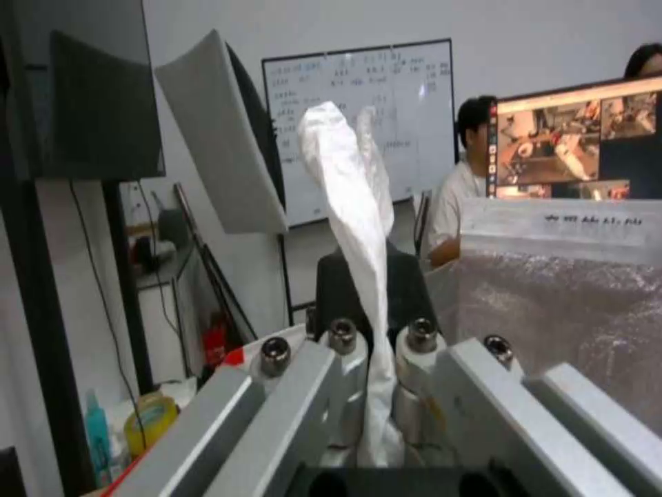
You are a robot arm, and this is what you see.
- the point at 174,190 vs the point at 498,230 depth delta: 2.30 m
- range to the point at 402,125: 2.81 m
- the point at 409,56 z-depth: 2.74 m
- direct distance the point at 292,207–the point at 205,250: 0.71 m
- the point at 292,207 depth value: 2.62 m
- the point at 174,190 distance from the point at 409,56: 2.04 m
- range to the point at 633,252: 0.20 m
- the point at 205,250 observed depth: 2.57 m
